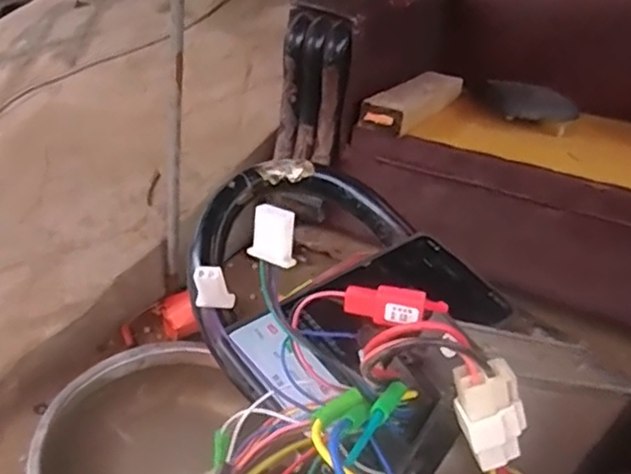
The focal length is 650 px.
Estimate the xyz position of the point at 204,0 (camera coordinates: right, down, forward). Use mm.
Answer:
(-339, -719, 1968)

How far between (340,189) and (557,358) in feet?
0.549

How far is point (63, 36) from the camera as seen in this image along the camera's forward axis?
1.919 metres

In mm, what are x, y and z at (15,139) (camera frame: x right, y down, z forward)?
(-762, -248, 1611)

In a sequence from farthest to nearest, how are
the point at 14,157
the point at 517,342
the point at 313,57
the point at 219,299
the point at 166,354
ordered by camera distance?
1. the point at 14,157
2. the point at 313,57
3. the point at 166,354
4. the point at 517,342
5. the point at 219,299

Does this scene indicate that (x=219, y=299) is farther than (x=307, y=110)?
No

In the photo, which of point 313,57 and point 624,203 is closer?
point 624,203

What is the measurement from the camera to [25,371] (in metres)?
1.076

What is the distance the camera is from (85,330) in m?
1.155

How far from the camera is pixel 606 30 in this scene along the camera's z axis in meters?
1.554

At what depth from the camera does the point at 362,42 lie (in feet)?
3.923

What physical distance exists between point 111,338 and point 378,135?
629 millimetres

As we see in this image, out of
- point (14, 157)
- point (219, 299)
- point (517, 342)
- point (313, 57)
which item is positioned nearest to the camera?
point (219, 299)

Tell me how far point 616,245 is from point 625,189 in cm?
9.5

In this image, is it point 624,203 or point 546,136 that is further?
point 546,136

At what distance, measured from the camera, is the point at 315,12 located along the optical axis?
1171mm

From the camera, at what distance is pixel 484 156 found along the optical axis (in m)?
1.178

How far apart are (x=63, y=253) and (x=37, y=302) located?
0.112 m

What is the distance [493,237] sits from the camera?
115.4 centimetres

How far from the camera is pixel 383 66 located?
4.318 feet

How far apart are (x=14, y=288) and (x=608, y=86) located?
1.436 meters

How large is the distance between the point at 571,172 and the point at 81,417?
88.5 centimetres

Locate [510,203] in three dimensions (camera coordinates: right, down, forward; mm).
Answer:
(333, -57, 1142)
